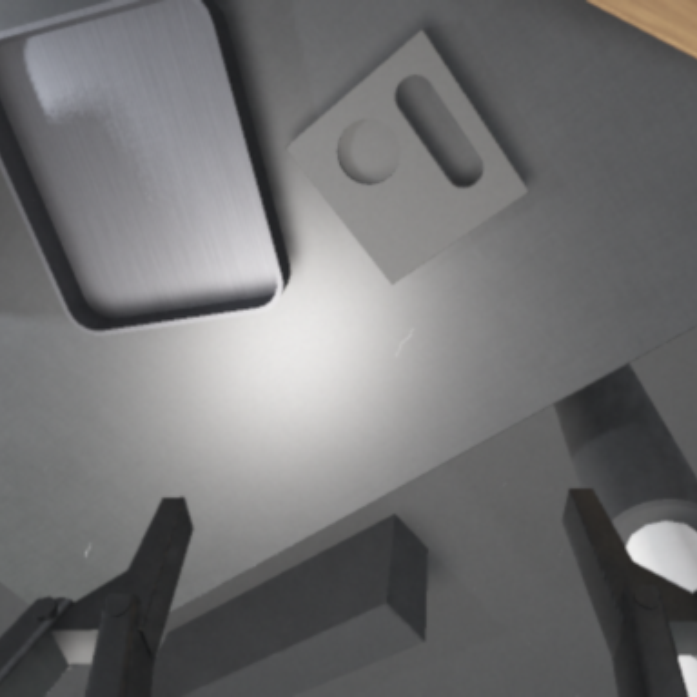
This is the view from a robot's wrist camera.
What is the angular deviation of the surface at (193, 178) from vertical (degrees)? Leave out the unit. 90
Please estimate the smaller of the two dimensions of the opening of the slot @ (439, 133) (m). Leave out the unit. 0.02
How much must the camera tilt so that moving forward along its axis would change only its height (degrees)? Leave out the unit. 28
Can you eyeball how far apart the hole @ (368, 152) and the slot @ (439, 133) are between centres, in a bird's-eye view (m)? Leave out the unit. 0.04
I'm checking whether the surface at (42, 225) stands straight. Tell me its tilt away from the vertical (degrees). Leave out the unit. 2
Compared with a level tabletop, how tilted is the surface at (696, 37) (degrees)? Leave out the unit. 19
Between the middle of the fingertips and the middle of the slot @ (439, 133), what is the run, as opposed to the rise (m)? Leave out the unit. 0.06
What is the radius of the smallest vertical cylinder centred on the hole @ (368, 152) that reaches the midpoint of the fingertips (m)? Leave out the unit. 0.05
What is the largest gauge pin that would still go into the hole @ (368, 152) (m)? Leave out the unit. 0.04
